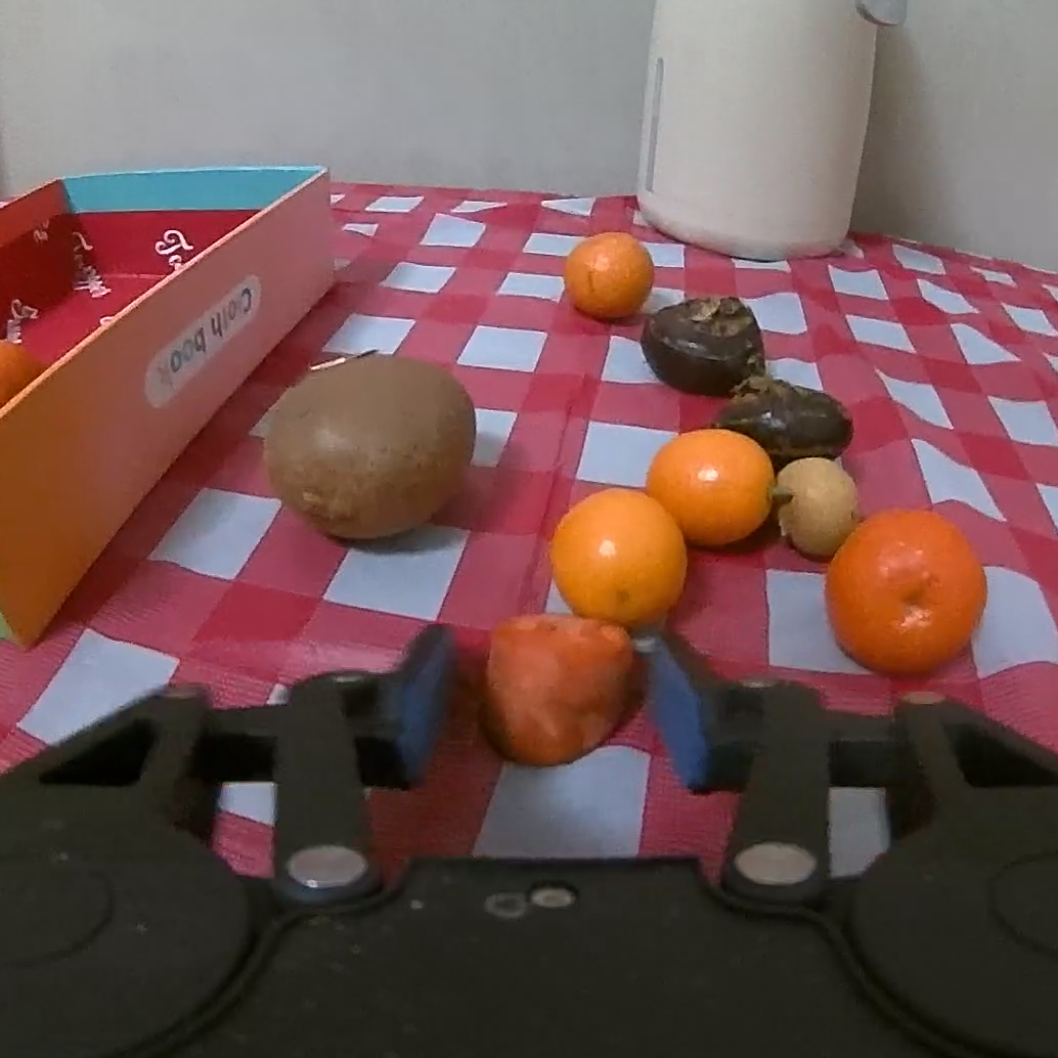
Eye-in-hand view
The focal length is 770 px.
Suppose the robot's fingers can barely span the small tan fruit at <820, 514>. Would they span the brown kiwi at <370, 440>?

no

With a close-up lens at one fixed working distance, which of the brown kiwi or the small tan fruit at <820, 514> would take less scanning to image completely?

the small tan fruit

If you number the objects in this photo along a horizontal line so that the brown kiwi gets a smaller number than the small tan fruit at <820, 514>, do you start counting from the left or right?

left

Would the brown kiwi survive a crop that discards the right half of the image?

yes

